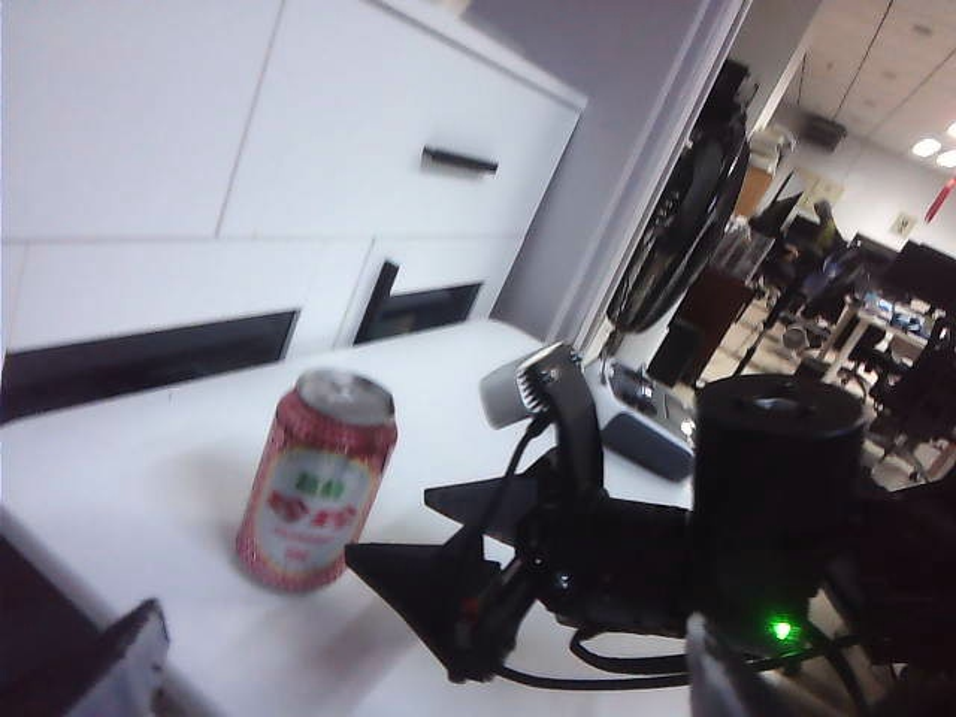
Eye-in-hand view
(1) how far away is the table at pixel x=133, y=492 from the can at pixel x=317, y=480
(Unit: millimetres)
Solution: The direct distance between the can at pixel x=317, y=480 and the table at pixel x=133, y=492 works out to 135 millimetres.
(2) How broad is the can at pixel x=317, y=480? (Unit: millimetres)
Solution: The span of the can at pixel x=317, y=480 from edge to edge is 62 millimetres.
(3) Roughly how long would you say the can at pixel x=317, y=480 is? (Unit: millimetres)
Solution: In the real world, the longest dimension of the can at pixel x=317, y=480 is about 125 millimetres.
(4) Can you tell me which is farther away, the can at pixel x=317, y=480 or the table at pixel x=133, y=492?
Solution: Of the can at pixel x=317, y=480 and the table at pixel x=133, y=492, the one with the larger depth is the table.
